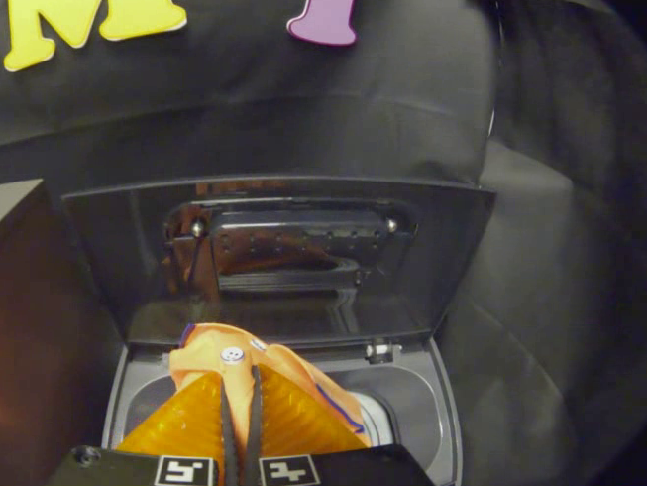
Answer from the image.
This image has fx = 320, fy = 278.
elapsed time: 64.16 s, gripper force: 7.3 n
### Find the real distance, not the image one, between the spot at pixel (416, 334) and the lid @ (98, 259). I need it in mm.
343 millimetres

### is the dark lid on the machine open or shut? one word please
open

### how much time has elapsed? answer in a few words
64.16 s

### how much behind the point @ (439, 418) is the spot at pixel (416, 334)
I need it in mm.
67 millimetres

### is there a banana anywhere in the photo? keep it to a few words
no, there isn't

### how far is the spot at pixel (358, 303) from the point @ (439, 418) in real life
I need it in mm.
190 millimetres

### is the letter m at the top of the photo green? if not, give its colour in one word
yellow

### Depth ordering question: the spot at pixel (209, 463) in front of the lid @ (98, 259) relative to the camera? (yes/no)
Yes

